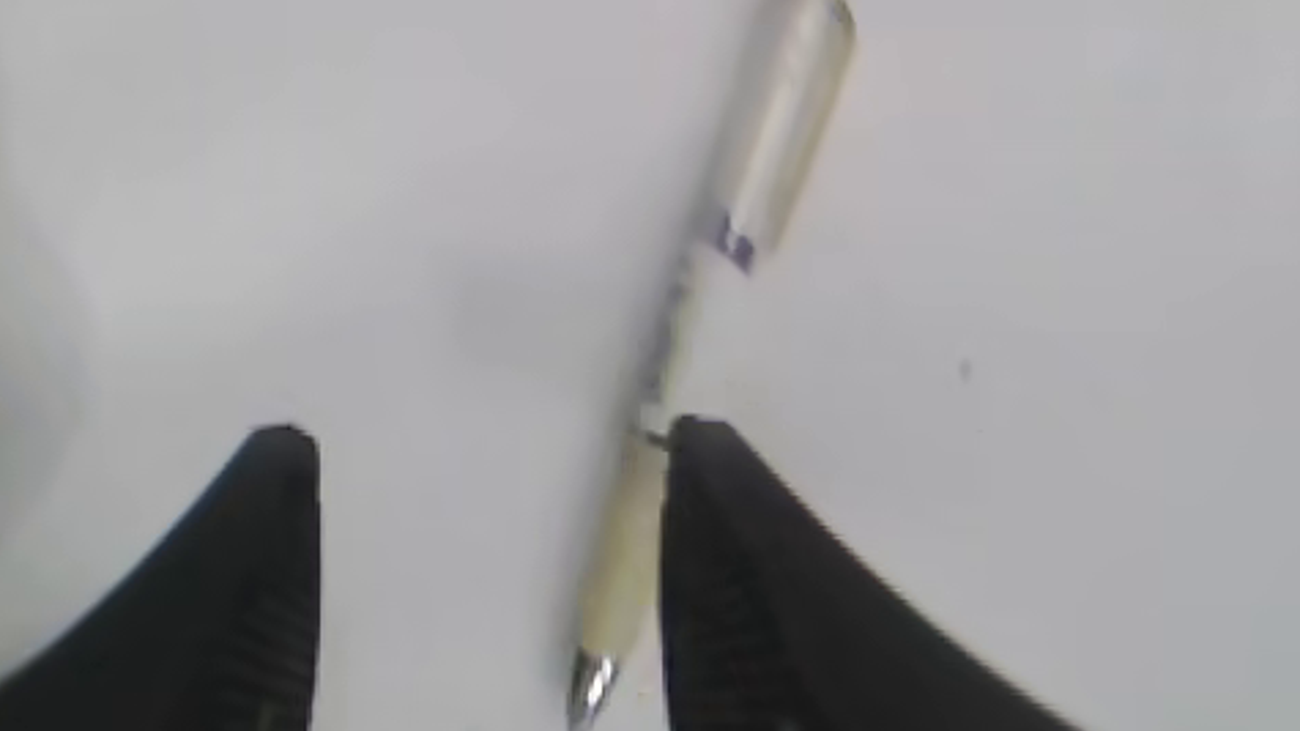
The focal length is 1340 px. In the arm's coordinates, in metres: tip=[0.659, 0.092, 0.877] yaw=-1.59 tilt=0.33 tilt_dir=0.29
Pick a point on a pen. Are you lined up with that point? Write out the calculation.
Pen: at (800, 61)
Going straight down, the gripper lands at: (547, 318)
Offset right in the image ≈ 0.040 m
Offset up in the image ≈ 0.045 m
Image right, in the arm's axes = (cos(yaw), sin(yaw)) = (cos(-1.59), sin(-1.59)) = (-0.019, -1.000)
Image up, in the arm's axes = (-sin(yaw), cos(yaw)) = (1.000, -0.019)
Move = offset right × image right + offset up × image up = 0.040 × (-0.019, -1.000) + 0.045 × (1.000, -0.019) = (0.044, -0.041) m
Target = tip + move = (0.659, 0.092) + (0.044, -0.041) = (0.703, 0.051) m
Length of the move = √(0.044² + (-0.041)²) = 0.060 m
Lined up (within 0.02 m)? 0.060 ≥ 0.02, so no
